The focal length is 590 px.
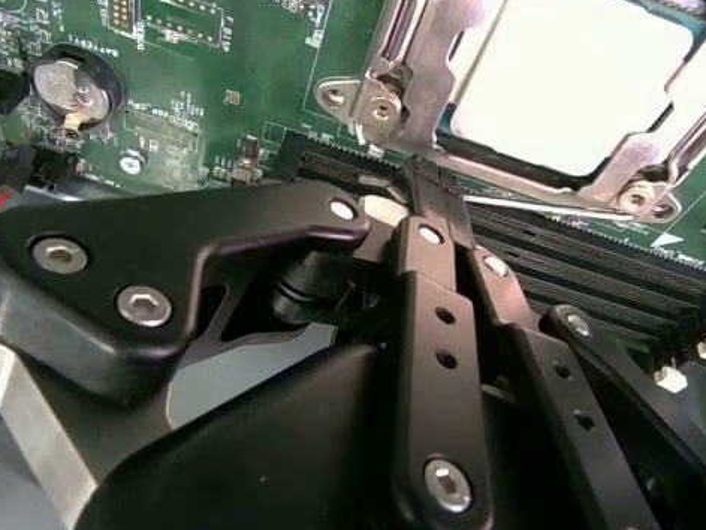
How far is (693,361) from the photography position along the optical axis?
177 millimetres

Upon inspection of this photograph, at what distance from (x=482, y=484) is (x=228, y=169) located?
13.1 cm

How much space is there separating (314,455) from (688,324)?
155mm

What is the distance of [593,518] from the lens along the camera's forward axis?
0.225 feet

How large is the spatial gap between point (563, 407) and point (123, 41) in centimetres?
13.2

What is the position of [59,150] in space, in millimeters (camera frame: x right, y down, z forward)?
(-89, -35, 181)

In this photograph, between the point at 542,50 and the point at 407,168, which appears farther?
the point at 407,168

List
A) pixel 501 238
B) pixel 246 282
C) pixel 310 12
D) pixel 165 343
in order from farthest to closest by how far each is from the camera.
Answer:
pixel 501 238 → pixel 310 12 → pixel 246 282 → pixel 165 343

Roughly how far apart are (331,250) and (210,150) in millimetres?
78

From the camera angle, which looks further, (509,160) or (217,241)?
(509,160)

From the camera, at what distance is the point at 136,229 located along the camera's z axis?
0.083m

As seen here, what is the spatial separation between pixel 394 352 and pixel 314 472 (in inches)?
0.90

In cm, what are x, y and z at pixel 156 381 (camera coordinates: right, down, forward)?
(-2.3, 1.4, 7.2)

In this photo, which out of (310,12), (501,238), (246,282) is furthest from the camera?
(501,238)

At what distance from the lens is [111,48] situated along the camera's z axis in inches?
5.87

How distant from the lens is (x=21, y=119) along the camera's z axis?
174 mm

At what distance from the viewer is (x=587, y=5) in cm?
11.1

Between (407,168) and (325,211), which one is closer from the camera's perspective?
(325,211)

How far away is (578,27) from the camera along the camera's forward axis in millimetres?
115

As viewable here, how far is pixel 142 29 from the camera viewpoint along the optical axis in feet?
0.470

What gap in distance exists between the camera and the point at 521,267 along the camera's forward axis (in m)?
0.178

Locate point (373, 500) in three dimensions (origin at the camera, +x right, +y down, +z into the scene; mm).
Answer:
(2, 26, 66)

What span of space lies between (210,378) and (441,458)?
0.110m
